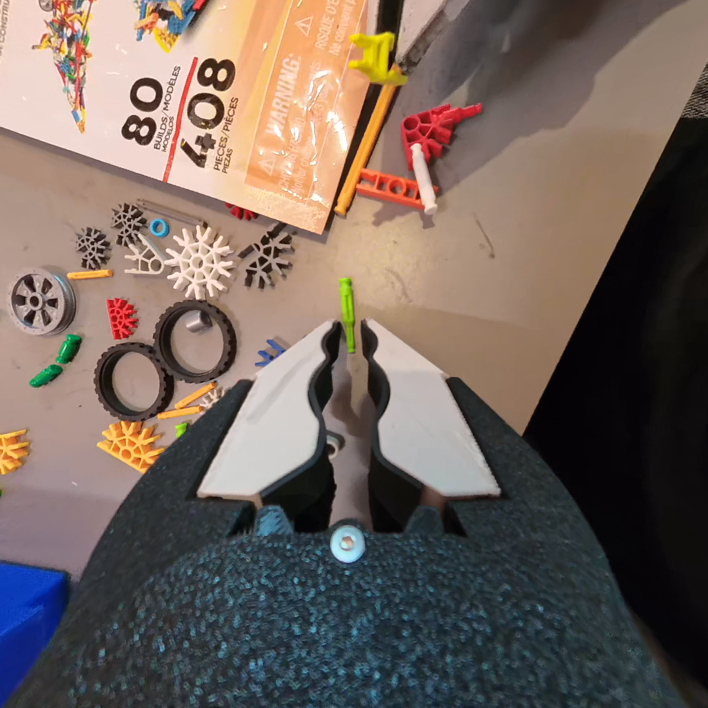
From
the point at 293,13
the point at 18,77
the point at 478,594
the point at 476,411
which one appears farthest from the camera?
the point at 18,77

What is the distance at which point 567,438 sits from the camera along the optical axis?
16.8 cm

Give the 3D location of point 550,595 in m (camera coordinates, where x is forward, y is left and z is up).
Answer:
(0.045, -0.030, -0.037)

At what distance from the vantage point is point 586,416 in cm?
15.7

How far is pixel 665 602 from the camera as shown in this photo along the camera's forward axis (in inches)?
5.78

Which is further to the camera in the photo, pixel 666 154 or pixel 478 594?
pixel 666 154

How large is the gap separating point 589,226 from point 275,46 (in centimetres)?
16.4

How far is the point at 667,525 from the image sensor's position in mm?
135

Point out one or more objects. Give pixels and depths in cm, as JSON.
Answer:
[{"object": "white snowflake connector", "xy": [199, 260], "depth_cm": 15.9}, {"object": "light green rod", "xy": [346, 306], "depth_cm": 14.9}, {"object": "bagged instruction booklet", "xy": [191, 96], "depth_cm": 14.2}, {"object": "white rod", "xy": [423, 179], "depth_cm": 13.3}, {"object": "grey table", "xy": [479, 287], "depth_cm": 14.5}, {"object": "long orange rod", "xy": [364, 141], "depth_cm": 14.1}]

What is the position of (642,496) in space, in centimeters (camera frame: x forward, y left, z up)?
(14.1, -13.7, -6.8)

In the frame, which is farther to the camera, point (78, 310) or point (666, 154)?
point (78, 310)

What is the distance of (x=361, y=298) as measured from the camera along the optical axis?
152 millimetres

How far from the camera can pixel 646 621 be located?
17.1 centimetres

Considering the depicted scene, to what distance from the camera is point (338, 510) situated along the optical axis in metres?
0.16

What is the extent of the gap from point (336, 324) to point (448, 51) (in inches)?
5.49

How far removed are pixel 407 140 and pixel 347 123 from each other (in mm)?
29

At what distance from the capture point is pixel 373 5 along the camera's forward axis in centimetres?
8.2
